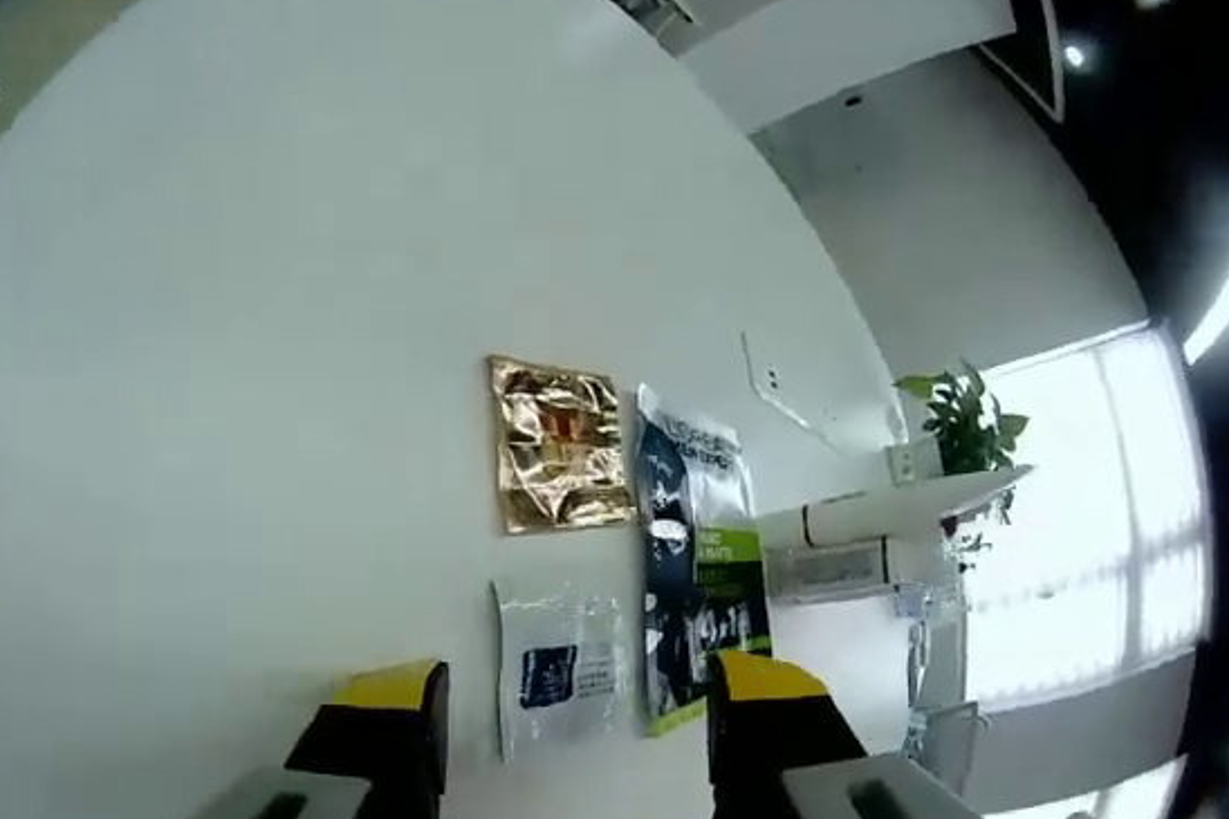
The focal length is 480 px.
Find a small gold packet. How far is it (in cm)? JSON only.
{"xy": [557, 416], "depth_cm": 18.0}
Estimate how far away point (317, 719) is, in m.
0.07
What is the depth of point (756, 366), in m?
0.36
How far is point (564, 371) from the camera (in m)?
0.19
